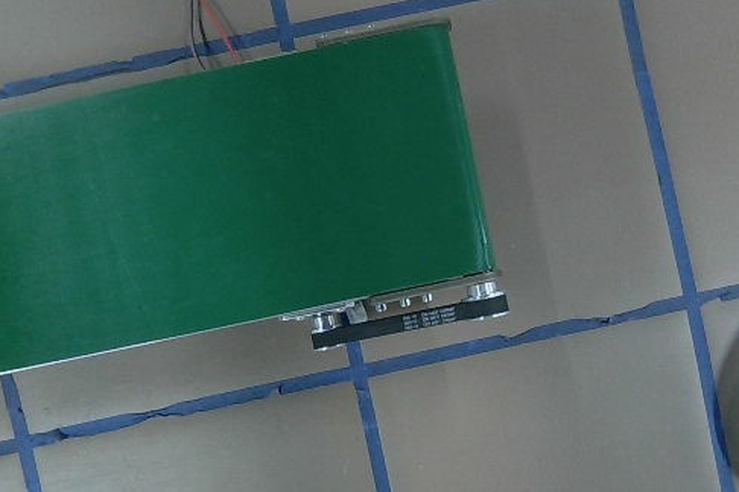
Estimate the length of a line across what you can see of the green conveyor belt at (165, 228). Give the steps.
Real size ≈ 14.8 cm
Opposite edges: (136, 87), (187, 332)
Size in the image = √((187 - 136)² + (332 - 87)²) = 250 px
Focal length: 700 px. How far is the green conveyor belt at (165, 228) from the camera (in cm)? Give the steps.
Distance = focal length × real size / size in the image = 700 × 14.8 / 250 = 41.4 cm
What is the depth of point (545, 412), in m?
0.499
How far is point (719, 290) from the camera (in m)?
0.498
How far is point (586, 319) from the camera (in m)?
0.496
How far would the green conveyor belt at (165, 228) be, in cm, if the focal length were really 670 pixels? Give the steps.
Distance = focal length × real size / size in the image = 670 × 14.8 / 250 = 39.7 cm
